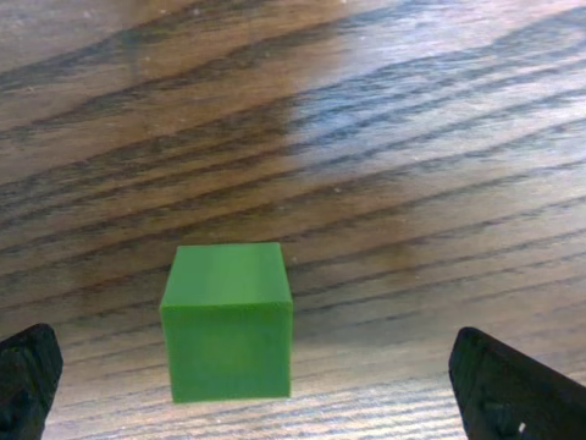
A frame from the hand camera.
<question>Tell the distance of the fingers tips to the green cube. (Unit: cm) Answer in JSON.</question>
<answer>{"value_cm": 2.3}</answer>
